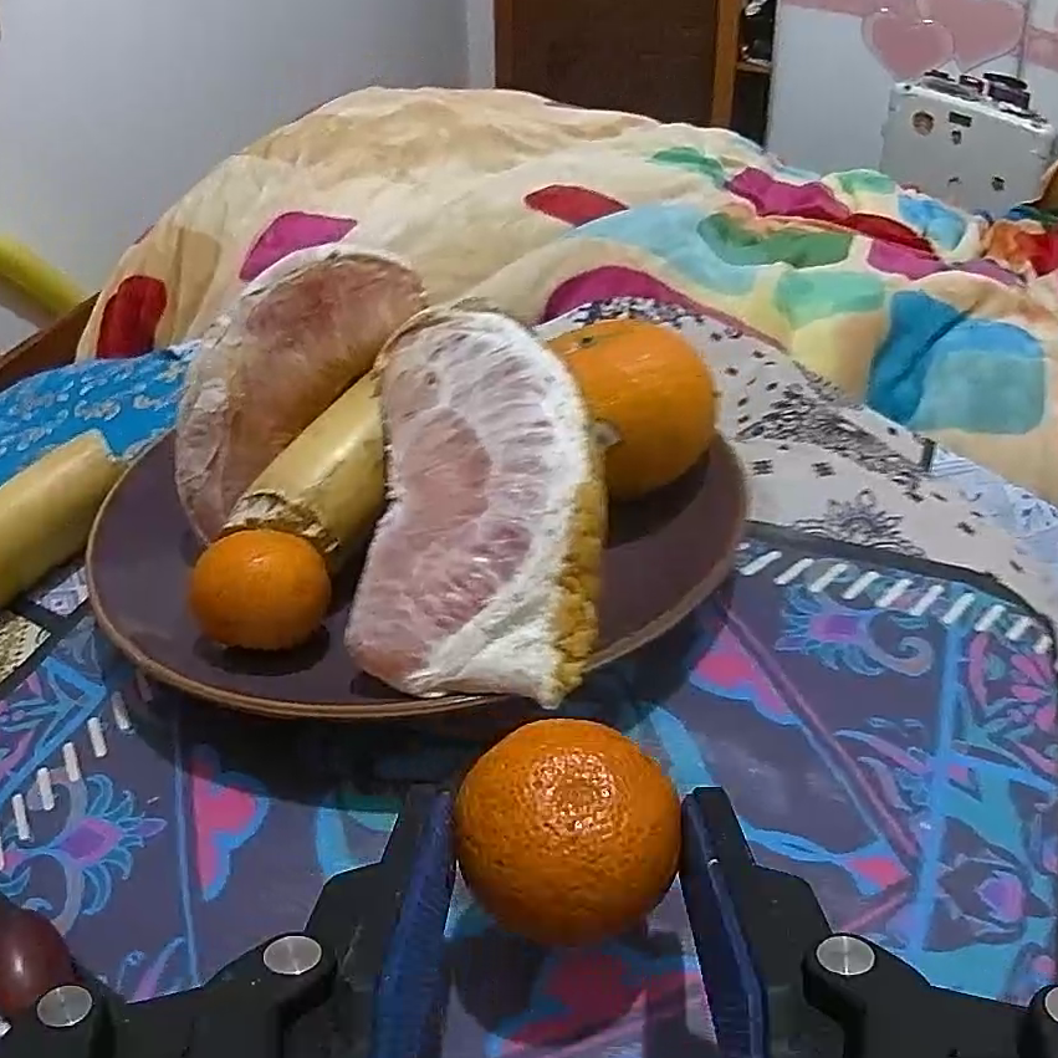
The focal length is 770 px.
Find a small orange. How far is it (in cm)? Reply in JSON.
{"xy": [571, 849], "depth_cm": 10.8}
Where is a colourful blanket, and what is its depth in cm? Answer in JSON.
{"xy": [956, 275], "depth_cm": 48.1}
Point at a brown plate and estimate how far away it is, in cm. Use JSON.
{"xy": [670, 573], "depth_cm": 18.8}
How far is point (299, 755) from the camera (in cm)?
16.8
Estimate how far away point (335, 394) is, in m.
0.21
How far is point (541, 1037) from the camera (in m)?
0.12
